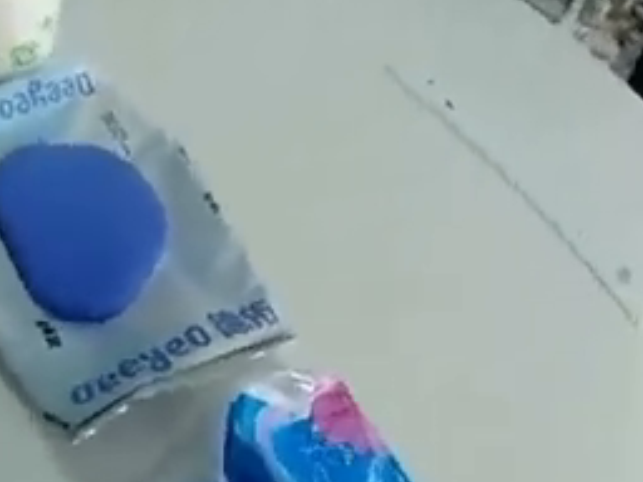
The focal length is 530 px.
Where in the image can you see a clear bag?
(89, 249)

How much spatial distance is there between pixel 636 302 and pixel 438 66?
0.278m

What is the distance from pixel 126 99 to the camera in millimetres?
287

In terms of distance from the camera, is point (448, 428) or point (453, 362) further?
point (453, 362)

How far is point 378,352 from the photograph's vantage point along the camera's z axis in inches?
9.70

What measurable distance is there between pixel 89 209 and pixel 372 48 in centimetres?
32.9

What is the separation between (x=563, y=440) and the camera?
0.249 metres

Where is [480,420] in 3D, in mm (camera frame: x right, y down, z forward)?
(80, 83, 240)

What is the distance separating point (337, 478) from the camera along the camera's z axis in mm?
162

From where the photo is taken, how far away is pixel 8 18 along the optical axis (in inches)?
9.38

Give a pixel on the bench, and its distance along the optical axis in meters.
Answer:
(536, 262), 0.338 meters

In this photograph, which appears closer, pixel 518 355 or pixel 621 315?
pixel 518 355

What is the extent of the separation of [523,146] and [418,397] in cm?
29.1

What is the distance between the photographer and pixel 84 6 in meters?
0.392

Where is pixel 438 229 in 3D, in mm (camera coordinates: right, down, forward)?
(72, -9, 322)

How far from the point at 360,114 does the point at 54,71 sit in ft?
0.687

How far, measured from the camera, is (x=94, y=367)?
0.185 m

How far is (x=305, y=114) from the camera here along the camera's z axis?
0.359m

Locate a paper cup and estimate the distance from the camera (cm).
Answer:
(8, 8), 23.4 cm
